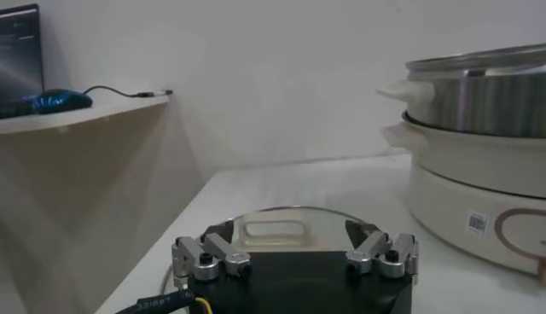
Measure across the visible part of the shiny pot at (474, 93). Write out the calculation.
Real size ≈ 7.5 cm
Edge pixels: (461, 55), (461, 131)
Size in pixels = 131 - 55 = 76 px
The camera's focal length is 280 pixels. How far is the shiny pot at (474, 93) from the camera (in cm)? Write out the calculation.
Depth = focal length * real size / size in pixels = 280 * 7.5 / 76 = 27.6 cm
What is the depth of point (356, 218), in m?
0.427
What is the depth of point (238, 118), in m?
0.696
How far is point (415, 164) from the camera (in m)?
0.379
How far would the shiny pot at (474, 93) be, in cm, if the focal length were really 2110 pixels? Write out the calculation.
Depth = focal length * real size / size in pixels = 2110 * 7.5 / 76 = 208.2 cm
